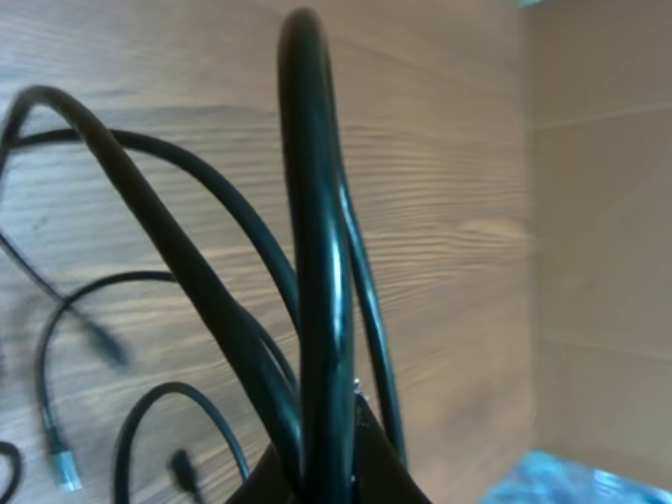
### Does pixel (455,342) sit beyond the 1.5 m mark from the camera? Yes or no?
No.

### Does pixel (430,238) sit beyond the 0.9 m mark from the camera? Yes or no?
No.

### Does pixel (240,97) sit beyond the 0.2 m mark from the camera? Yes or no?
Yes.

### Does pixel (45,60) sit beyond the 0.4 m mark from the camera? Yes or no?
No.

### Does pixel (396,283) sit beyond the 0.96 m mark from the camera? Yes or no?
No.

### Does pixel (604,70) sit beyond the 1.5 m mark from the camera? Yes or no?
No.

